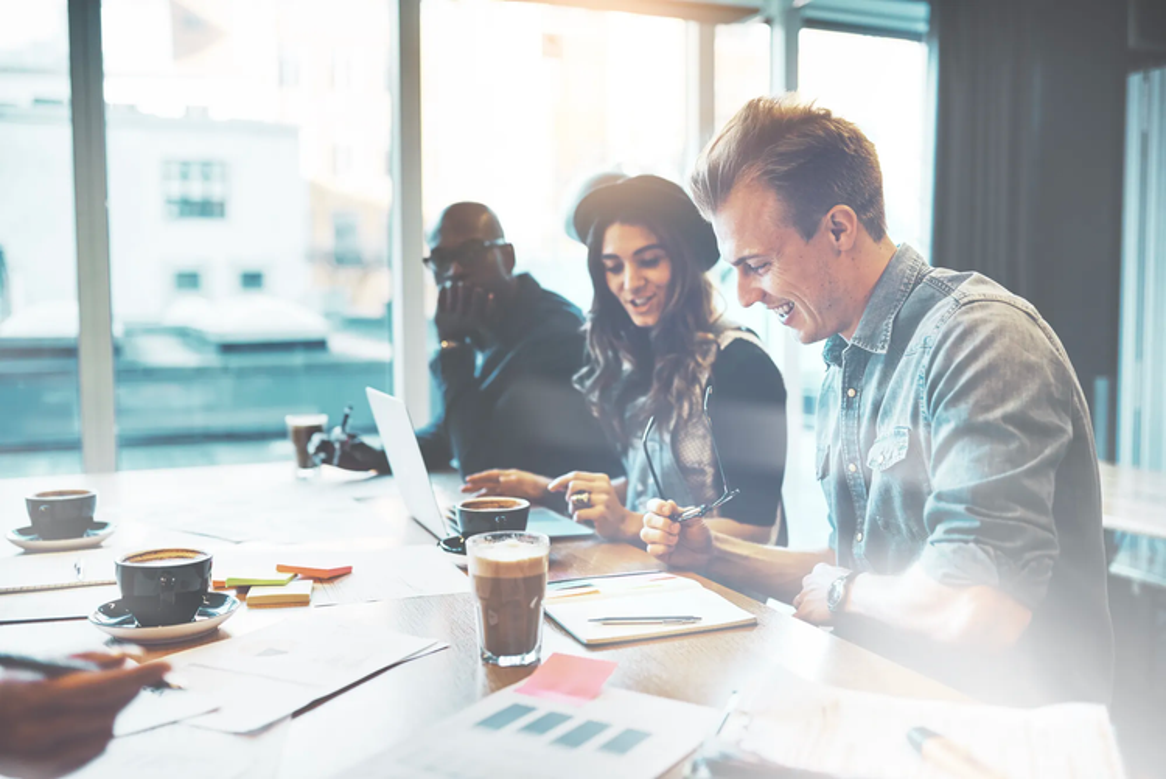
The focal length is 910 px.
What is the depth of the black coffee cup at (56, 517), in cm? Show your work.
Opposite edges: (26, 505), (95, 505)
Actual size ≈ 10.9 cm
Apparent size = 95 − 26 = 69 px
Distance = focal length × actual size / apparent size = 910 × 10.9 / 69 = 143.8 cm
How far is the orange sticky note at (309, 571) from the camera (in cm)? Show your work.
Opposite edges: (276, 570), (351, 572)
Actual size ≈ 10.3 cm
Apparent size = √((351 − 276)² + (572 − 570)²) = 75 px
Distance = focal length × actual size / apparent size = 910 × 10.3 / 75 = 125.0 cm
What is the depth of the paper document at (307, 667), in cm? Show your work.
Opposite edges: (190, 723), (439, 640)
Actual size ≈ 25.8 cm
Apparent size = √((439 − 190)² + (723 − 640)²) = 262 px
Distance = focal length × actual size / apparent size = 910 × 25.8 / 262 = 89.6 cm
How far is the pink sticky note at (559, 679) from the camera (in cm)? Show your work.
Opposite edges: (515, 689), (615, 664)
Actual size ≈ 9.6 cm
Apparent size = √((615 − 515)² + (689 − 664)²) = 103 px
Distance = focal length × actual size / apparent size = 910 × 9.6 / 103 = 84.8 cm
